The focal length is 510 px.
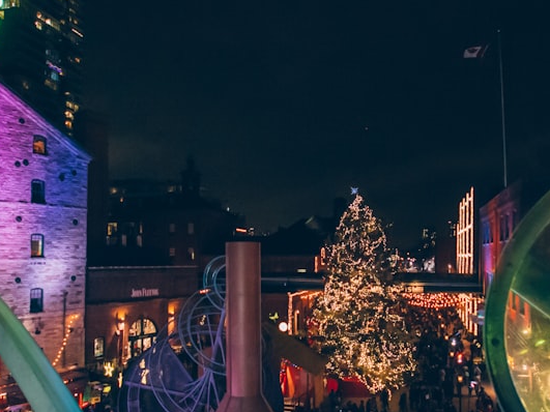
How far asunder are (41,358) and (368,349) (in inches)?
793

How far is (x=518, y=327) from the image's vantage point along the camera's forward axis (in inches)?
103

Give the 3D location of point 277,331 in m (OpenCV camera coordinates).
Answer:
(0.11, 4.97, 19.59)

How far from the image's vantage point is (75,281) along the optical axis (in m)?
29.4

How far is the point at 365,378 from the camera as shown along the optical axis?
21843mm

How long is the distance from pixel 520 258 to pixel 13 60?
264 feet

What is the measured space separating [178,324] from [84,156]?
63.6ft

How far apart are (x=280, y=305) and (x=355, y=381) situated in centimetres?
1474

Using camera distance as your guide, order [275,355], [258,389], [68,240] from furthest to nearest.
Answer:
[68,240] > [275,355] > [258,389]

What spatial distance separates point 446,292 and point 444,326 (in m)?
12.2

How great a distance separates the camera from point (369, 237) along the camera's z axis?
25.6 metres

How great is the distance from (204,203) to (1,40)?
3691 centimetres

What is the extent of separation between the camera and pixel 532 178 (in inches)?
928

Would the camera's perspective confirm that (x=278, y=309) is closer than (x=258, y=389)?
No

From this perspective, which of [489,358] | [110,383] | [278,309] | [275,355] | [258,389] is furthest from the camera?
[278,309]

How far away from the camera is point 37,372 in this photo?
10.6ft

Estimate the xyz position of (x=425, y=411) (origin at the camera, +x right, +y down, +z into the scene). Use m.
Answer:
(5.74, 7.85, 18.45)

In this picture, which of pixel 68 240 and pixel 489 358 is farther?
pixel 68 240

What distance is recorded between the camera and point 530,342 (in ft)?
8.97

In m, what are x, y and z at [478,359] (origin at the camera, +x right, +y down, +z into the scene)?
(11.58, 8.78, 27.60)

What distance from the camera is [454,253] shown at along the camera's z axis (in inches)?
2821

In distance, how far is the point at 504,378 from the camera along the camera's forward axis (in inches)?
93.7

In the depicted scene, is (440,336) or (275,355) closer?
(275,355)
